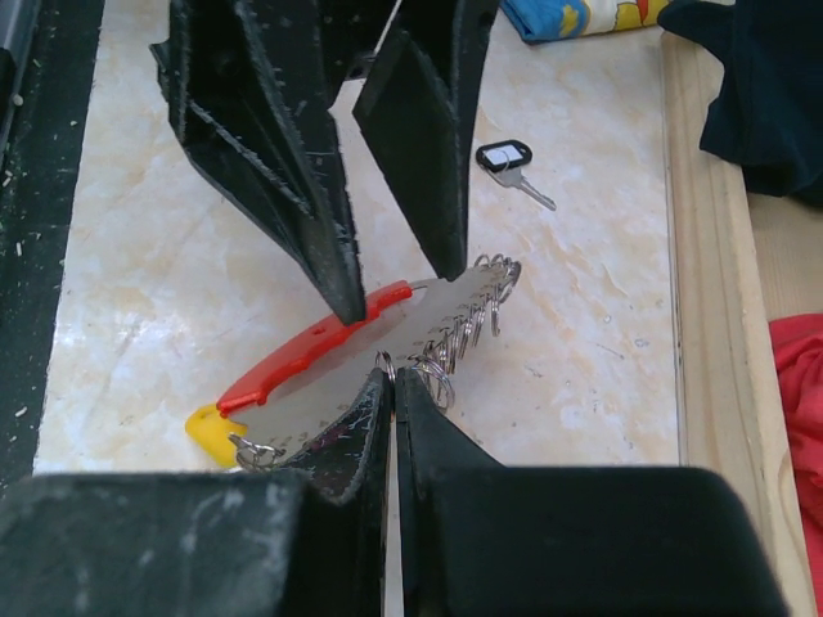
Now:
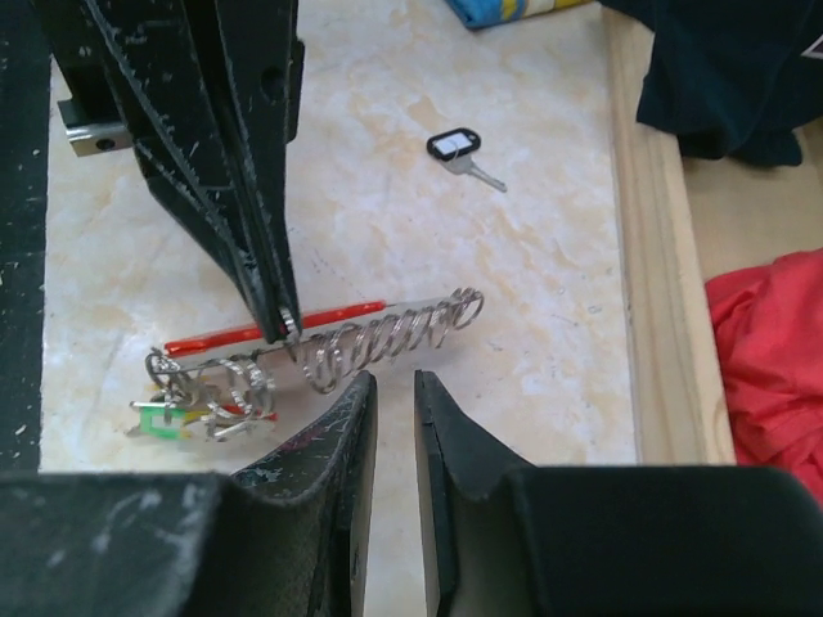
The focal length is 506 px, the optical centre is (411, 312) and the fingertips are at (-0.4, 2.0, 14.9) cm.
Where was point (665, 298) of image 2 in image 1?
[724, 337]
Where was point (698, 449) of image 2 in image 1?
[760, 508]
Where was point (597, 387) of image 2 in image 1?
[641, 427]
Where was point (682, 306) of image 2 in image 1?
[744, 347]
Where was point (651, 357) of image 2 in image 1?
[704, 401]
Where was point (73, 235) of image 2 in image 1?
[101, 211]
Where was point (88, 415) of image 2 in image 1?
[94, 403]
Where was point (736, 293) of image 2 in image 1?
[803, 339]
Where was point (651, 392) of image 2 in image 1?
[702, 439]
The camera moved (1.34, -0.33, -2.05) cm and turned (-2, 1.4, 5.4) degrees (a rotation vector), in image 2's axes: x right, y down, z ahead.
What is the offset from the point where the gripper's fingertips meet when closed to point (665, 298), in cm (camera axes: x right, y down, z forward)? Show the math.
Match in image 1: (724, 337)
Lens distortion: small
Corrected for the turn = (724, 337) rotated by (2, -1.4, -5.4) degrees = (707, 291)
Parallax in x = 707 − 665 = 42 px
Pixels from centre = 707 − 411 = 296 px
Depth = (focal length × move right − pixels from centre × move ahead) / parallax = (506 × 1.34 − 296 × (-2.05)) / 42 = (678.04 − (-606.8)) / 42 = 1284.84 / 42 = 30.6 cm
Right of the camera ≈ 15.6 cm
Down from the camera ≈ -0.8 cm
From the fingertips = (right, down, depth) − fingertips = (15.6, -0.8, 30.6) − (-0.4, 2.0, 14.9) = (16.0, -2.8, 15.7) cm
Would closing now pinch that exact spot? no
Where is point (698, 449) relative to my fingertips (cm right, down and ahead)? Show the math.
Match in image 1: (760, 508)
Lens distortion: small
Corrected for the turn = (760, 508) rotated by (2, -1.4, -5.4) degrees = (754, 453)
Parallax in x = 754 − 698 = 56 px
Pixels from centre = 754 − 411 = 343 px
Depth = (focal length × move right − pixels from centre × move ahead) / parallax = (506 × 1.34 − 343 × (-2.05)) / 56 = (678.04 − (-703.15)) / 56 = 1381.19 / 56 = 24.7 cm
Right of the camera ≈ 14.3 cm
Down from the camera ≈ 6.7 cm
From the fingertips = (right, down, depth) − fingertips = (14.3, 6.7, 24.7) − (-0.4, 2.0, 14.9) = (14.7, 4.7, 9.8) cm
Would closing now pinch that exact spot? no
